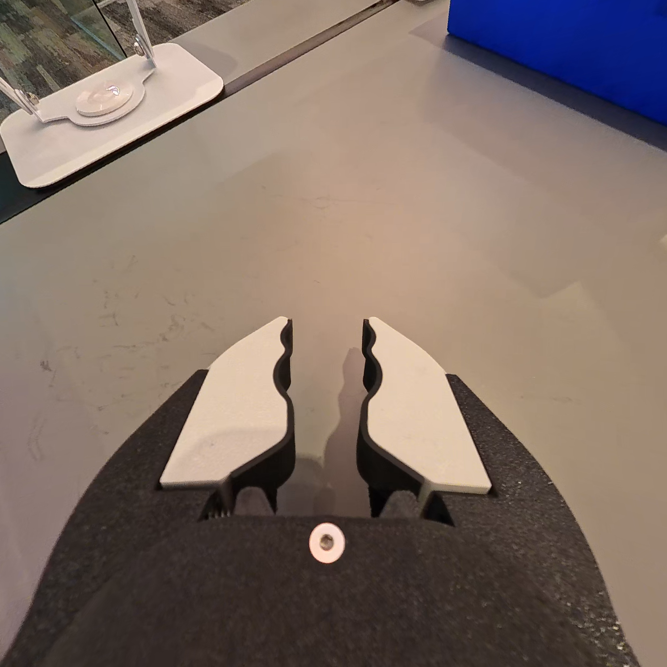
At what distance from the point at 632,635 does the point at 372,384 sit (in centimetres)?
14.4

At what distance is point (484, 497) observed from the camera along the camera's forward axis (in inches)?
2.39

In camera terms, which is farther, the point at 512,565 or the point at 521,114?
the point at 521,114

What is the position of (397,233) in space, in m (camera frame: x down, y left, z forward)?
(-0.071, -0.046, 0.210)

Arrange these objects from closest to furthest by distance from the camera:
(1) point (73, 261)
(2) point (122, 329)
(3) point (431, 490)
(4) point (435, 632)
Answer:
(4) point (435, 632), (3) point (431, 490), (2) point (122, 329), (1) point (73, 261)

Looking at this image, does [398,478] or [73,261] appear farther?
[73,261]

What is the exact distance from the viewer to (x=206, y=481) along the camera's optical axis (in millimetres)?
61

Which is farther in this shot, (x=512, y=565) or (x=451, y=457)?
(x=451, y=457)

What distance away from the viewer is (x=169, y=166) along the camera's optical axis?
271 millimetres

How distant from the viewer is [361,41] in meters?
0.329

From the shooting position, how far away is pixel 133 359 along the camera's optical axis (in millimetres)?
188

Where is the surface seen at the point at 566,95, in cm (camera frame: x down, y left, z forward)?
(-20.1, -19.8, 25.3)

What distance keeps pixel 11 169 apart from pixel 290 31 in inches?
13.54

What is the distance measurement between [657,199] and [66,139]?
0.513 meters

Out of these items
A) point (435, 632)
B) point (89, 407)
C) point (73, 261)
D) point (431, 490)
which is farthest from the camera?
point (73, 261)

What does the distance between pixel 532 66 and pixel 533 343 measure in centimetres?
27.5

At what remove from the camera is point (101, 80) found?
0.341 m

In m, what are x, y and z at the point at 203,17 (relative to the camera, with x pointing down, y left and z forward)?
(-2.298, 0.943, 2.162)

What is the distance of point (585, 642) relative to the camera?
42 mm

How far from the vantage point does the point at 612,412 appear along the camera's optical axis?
147 mm

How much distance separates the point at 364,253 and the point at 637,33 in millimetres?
241

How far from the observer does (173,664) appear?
3.6 cm

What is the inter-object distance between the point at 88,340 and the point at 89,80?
35.6 centimetres
